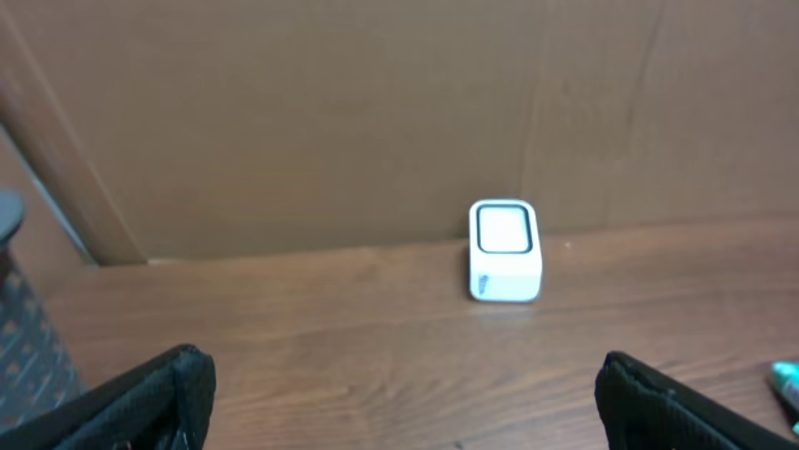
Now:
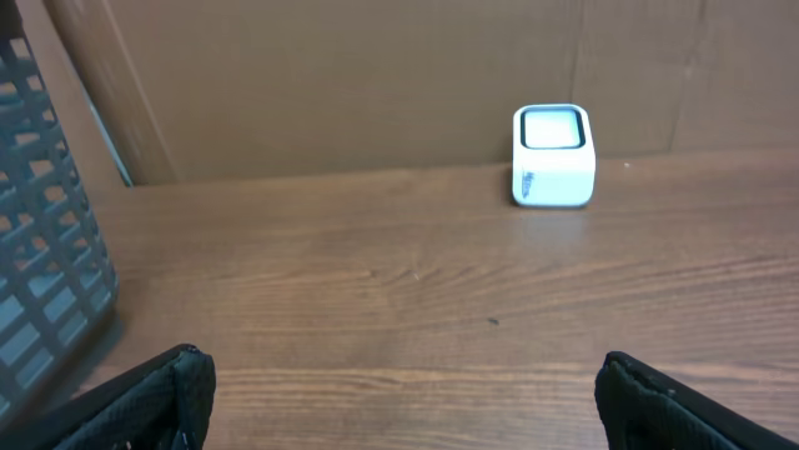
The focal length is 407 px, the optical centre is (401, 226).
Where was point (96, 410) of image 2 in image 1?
on the gripper
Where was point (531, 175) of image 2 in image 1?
[486, 278]
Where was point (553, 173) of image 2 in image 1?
[506, 276]
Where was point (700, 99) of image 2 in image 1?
[629, 186]
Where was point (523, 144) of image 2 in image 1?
[479, 246]
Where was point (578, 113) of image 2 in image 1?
[526, 211]
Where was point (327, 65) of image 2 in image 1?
[290, 156]
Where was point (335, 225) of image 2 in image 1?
[309, 326]
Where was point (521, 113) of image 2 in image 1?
[476, 209]
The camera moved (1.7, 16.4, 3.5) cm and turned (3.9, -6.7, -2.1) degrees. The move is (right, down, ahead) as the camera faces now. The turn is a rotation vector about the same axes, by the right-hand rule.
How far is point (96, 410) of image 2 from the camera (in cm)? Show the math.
Match in image 1: it moves with the camera, so can't triangulate
Depth by eye ≈ 6.4 cm
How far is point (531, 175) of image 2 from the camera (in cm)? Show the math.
Match in image 1: (486, 278)
Lens distortion: small
With the camera's turn undone = (486, 278) rotated by (-3.9, 6.7, 2.1) degrees = (536, 313)
Disparity in y = 313 − 175 = 138 px
Pixels from centre = 313 − 226 = 87 px
Depth = (focal length × move down − pixels from centre × move ahead) ÷ disparity = (407 × 16.4 − 87 × 3.5) ÷ 138 = (6674.8 − 304.5) ÷ 138 = 6370.3 ÷ 138 = 46.2 cm
